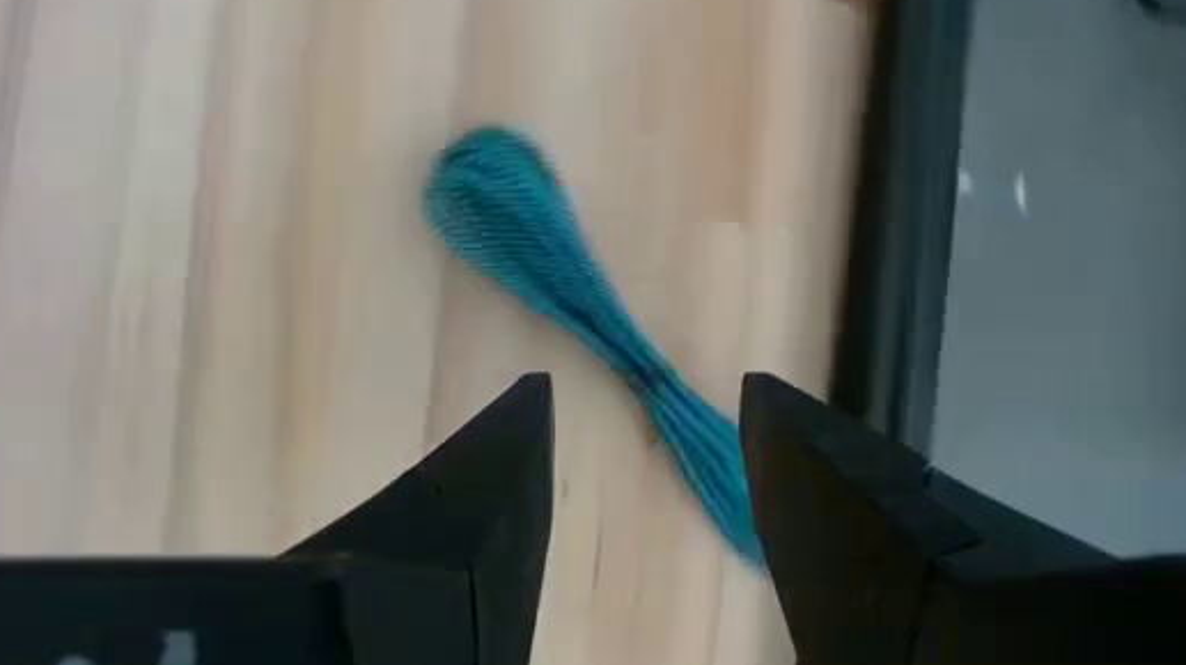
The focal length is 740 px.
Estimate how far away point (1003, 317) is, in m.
0.270
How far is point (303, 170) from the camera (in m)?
0.177
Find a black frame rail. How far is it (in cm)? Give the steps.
Position in the image: (902, 198)
Edge pixels: (863, 143), (956, 154)
Span in the image = sqrt((956 - 863)**2 + (154 - 143)**2) = 94 px
Real span ~ 3.2 cm
Depth = focal length * real span / span in the image = 740 * 3.2 / 94 = 25.2 cm
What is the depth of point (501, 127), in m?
0.197
